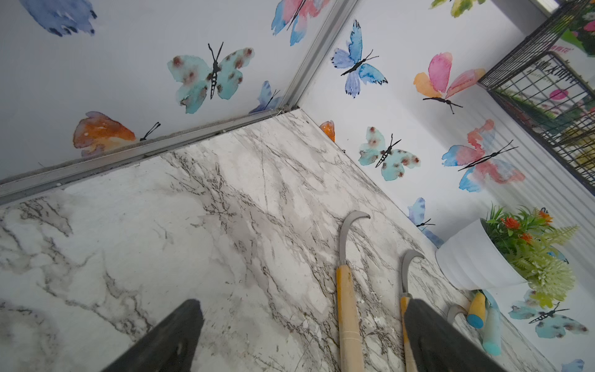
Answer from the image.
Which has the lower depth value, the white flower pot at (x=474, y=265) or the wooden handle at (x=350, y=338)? The wooden handle.
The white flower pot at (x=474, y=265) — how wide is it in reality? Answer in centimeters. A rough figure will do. 11 cm.
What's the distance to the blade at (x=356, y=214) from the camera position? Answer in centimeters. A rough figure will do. 40 cm.
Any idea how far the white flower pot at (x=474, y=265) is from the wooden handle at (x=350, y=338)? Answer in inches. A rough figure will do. 13 in.
